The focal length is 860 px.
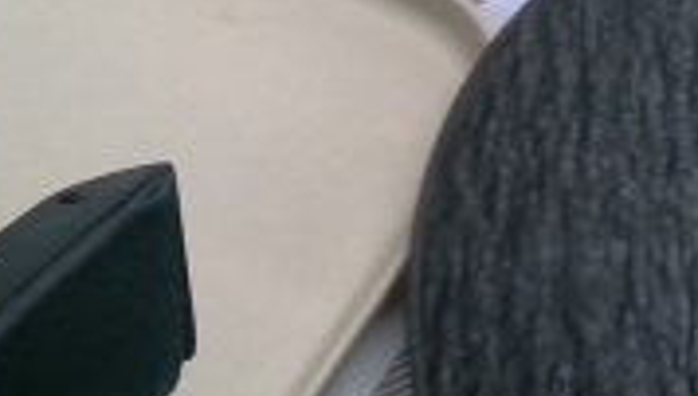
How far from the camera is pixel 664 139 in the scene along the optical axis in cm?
18.1

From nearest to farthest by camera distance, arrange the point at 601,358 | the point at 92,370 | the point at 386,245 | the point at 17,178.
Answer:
the point at 92,370 → the point at 601,358 → the point at 386,245 → the point at 17,178

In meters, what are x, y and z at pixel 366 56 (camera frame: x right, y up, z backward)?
(0.005, 0.036, -0.218)

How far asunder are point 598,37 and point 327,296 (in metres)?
0.085

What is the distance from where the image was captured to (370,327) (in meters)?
0.189

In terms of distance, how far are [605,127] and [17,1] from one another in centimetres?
16.2

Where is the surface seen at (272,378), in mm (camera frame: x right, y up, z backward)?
(-15, -37, -188)

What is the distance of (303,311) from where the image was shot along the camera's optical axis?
0.193 metres

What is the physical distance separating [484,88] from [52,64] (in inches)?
4.59

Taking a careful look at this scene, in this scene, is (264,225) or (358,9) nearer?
(264,225)

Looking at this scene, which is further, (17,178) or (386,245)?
(17,178)

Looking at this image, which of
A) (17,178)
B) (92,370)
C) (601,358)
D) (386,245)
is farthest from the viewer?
(17,178)

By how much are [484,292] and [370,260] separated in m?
0.034

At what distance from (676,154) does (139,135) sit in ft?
0.423

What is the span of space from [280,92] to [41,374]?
0.151m

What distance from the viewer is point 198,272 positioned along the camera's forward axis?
0.202 metres

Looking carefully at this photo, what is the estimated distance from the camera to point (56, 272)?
3.02 inches

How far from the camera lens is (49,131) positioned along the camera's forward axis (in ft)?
0.745

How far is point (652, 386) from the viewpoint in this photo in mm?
160

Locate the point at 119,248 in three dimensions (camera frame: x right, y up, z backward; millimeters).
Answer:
(-20, -5, -85)

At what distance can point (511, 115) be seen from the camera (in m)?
0.183

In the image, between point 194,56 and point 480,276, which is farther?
point 194,56

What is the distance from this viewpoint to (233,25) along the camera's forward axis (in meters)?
0.231
